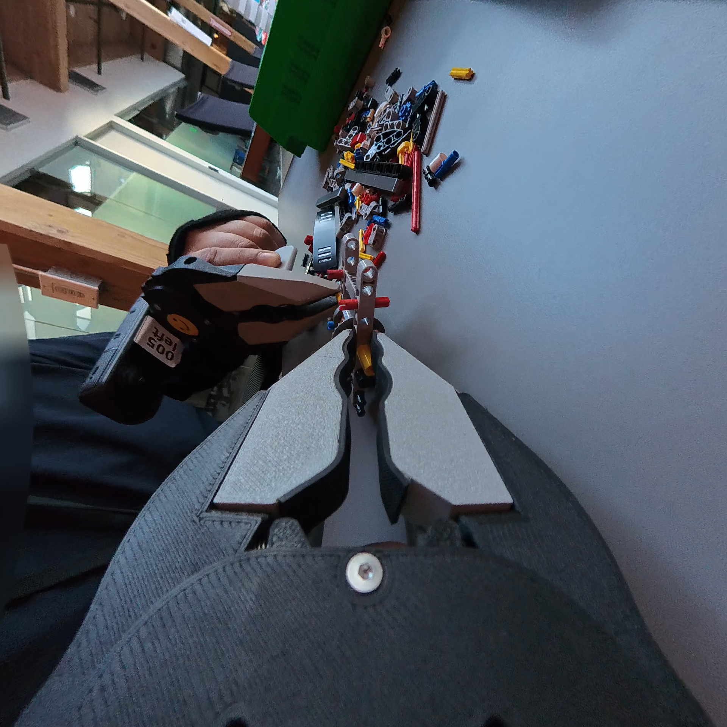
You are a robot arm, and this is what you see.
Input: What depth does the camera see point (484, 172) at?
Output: 149 millimeters.
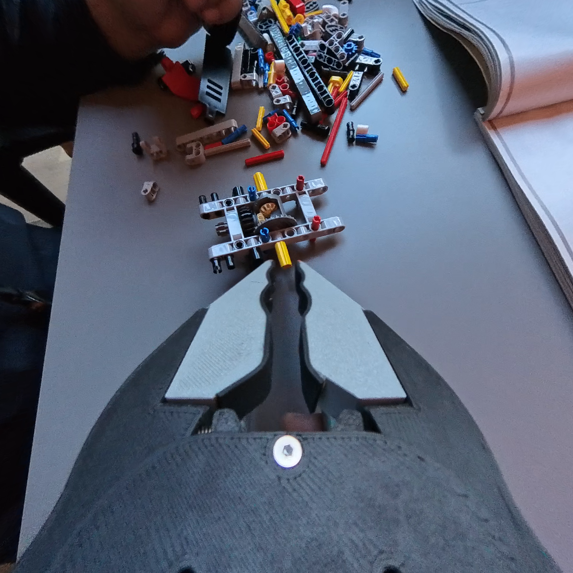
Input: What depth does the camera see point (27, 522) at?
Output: 143 millimeters.
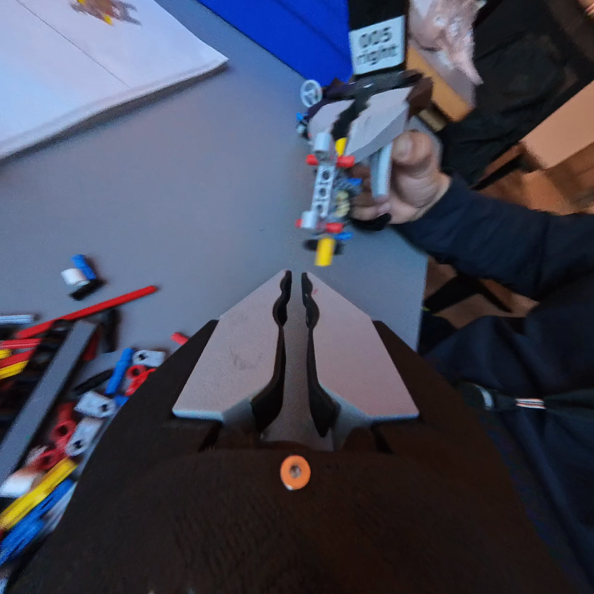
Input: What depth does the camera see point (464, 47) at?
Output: 566 millimeters.
